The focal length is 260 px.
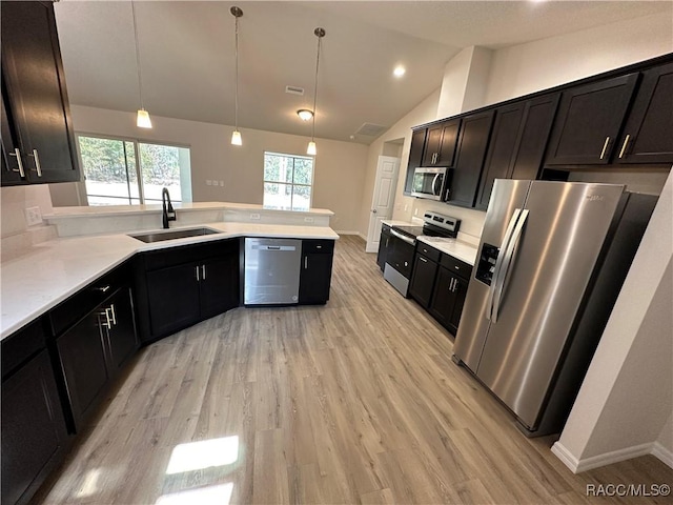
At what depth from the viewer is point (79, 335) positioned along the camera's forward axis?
1470 mm

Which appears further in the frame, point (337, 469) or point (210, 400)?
point (210, 400)

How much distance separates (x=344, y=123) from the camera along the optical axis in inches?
233

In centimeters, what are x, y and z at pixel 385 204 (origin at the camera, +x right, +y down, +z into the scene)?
(111, -109, 601)

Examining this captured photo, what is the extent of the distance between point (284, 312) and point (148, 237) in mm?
1576

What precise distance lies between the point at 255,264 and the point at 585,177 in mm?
3244

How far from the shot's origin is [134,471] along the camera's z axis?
54.0 inches

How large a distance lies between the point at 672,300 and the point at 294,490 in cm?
218

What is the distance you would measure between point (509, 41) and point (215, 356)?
14.5 ft

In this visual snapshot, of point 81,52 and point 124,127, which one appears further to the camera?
point 124,127

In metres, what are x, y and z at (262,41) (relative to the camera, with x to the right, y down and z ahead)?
(-0.99, -2.83, 3.55)

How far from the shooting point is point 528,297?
176cm

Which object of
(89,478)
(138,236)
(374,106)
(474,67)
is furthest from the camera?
(374,106)

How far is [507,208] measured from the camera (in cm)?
197

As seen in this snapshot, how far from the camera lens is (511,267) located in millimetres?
1853

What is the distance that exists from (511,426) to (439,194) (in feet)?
8.49

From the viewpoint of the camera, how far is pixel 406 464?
1540 mm

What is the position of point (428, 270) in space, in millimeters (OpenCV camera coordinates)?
(1140, 228, 3277)

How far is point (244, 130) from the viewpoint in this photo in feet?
20.9

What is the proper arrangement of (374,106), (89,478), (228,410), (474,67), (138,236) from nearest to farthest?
(89,478) → (228,410) → (138,236) → (474,67) → (374,106)

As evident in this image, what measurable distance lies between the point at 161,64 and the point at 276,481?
543 cm

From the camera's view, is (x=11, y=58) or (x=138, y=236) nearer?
(x=11, y=58)

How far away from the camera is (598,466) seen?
1.62 meters
